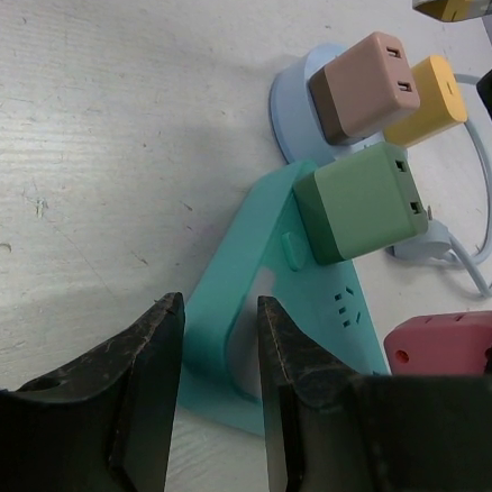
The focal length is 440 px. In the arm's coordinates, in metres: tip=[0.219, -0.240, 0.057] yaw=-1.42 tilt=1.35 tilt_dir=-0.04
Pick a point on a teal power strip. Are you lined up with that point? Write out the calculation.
Teal power strip: pixel (263, 257)
Going straight down, the gripper lands at: (220, 306)
Error right in the image ~ 0.017 m
Error up in the image ~ 0.021 m
Image right, in the arm's axes = (cos(yaw), sin(yaw)) = (cos(-1.42), sin(-1.42)) = (0.150, -0.989)
Image up, in the arm's axes = (-sin(yaw), cos(yaw)) = (0.989, 0.150)
Move = error right * image right + error up * image up = 0.017 * (0.150, -0.989) + 0.021 * (0.989, 0.150) = (0.023, -0.014) m
New position = tip + move = (0.219, -0.240) + (0.023, -0.014) = (0.242, -0.254) m
Length of the move = sqrt(0.023**2 + (-0.014)**2) = 0.027 m
Lined up (within 0.02 m)? 0.027 >= 0.02, so no
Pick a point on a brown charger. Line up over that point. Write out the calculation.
Brown charger: pixel (363, 92)
Going straight down, the gripper lands at: (220, 306)
Error right in the image ~ 0.066 m
Error up in the image ~ 0.115 m
Image right, in the arm's axes = (cos(yaw), sin(yaw)) = (cos(-1.42), sin(-1.42)) = (0.150, -0.989)
Image up, in the arm's axes = (-sin(yaw), cos(yaw)) = (0.989, 0.150)
Move = error right * image right + error up * image up = 0.066 * (0.150, -0.989) + 0.115 * (0.989, 0.150) = (0.124, -0.048) m
New position = tip + move = (0.219, -0.240) + (0.124, -0.048) = (0.343, -0.288) m
Length of the move = sqrt(0.124**2 + (-0.048)**2) = 0.133 m
Already lined up (within 0.02 m)? 0.133 >= 0.02, so no
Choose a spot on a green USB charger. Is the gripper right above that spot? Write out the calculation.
Green USB charger: pixel (358, 202)
Going straight down, the gripper lands at: (220, 306)
Error right in the image ~ 0.050 m
Error up in the image ~ 0.047 m
Image right, in the arm's axes = (cos(yaw), sin(yaw)) = (cos(-1.42), sin(-1.42)) = (0.150, -0.989)
Image up, in the arm's axes = (-sin(yaw), cos(yaw)) = (0.989, 0.150)
Move = error right * image right + error up * image up = 0.050 * (0.150, -0.989) + 0.047 * (0.989, 0.150) = (0.054, -0.042) m
New position = tip + move = (0.219, -0.240) + (0.054, -0.042) = (0.273, -0.282) m
Length of the move = sqrt(0.054**2 + (-0.042)**2) = 0.068 m
Lined up (within 0.02 m)? 0.068 >= 0.02, so no
